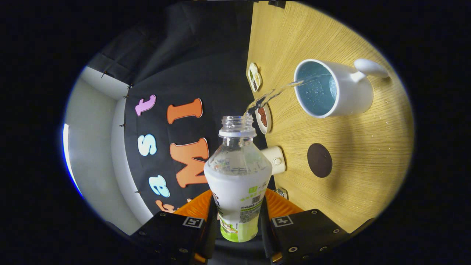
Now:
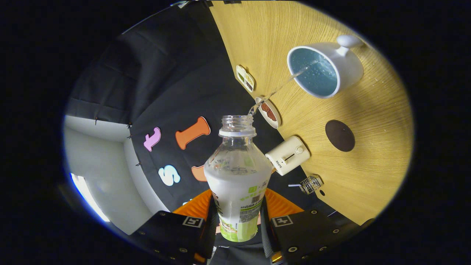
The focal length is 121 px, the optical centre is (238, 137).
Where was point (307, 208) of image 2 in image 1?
hidden
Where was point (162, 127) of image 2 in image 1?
[158, 97]
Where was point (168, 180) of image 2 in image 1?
[144, 149]
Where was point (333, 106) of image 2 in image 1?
[324, 131]
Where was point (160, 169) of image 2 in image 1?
[141, 136]
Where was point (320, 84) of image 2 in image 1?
[318, 103]
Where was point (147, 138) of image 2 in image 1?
[141, 102]
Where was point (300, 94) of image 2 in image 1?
[298, 109]
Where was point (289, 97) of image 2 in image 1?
[286, 108]
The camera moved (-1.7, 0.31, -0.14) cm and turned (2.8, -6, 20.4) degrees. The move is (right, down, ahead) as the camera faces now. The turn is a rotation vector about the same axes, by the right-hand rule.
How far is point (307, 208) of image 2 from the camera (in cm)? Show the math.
Match in image 1: hidden, so can't triangulate
Estimated depth ≈ 62.3 cm
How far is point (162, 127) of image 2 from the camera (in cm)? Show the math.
Match in image 1: (158, 97)
Lens distortion: too large to triangulate
Estimated depth ≈ 93.7 cm
